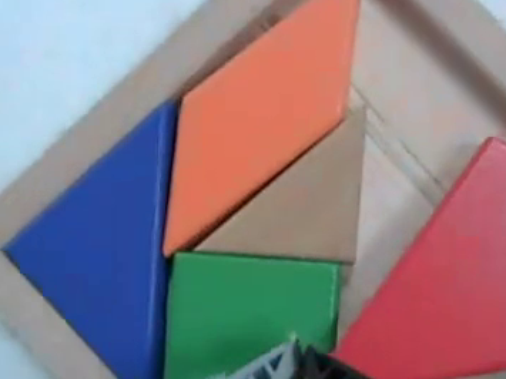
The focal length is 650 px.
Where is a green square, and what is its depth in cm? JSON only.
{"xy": [247, 315], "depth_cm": 13.2}
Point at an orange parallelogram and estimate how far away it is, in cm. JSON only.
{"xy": [261, 108], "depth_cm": 13.3}
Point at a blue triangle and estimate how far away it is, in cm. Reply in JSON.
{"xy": [99, 252], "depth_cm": 13.4}
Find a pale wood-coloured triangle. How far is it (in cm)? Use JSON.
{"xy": [298, 201], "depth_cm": 13.3}
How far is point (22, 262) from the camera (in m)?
0.134
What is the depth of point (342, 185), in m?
0.133
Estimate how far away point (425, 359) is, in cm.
12.8
